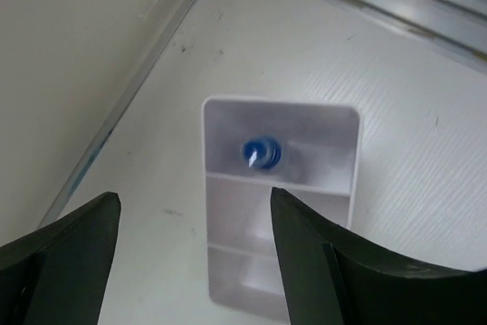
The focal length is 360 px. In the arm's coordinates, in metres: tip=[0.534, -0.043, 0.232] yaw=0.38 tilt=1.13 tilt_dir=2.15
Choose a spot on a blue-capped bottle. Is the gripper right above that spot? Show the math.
Blue-capped bottle: pixel (262, 153)
Spot straight below the gripper: (291, 215)
Offset right in the image ≈ 0.006 m, ignoring height (the point only appears left of the landing spot because of the viewpoint)
Offset up in the image ≈ 0.035 m
Image right, in the arm's axes = (cos(yaw), sin(yaw)) = (cos(0.38), sin(0.38)) = (0.929, 0.371)
Image up, in the arm's axes = (-sin(yaw), cos(yaw)) = (-0.371, 0.929)
Move = offset right × image right + offset up × image up = 0.006 × (0.929, 0.371) + 0.035 × (-0.371, 0.929) = (-0.007, 0.035) m
Target = tip + move = (0.534, -0.043) + (-0.007, 0.035) = (0.527, -0.008) m
Length of the move = √((-0.007)² + 0.035²) = 0.036 m
Lined up (within 0.02 m)? 0.036 ≥ 0.02, so no
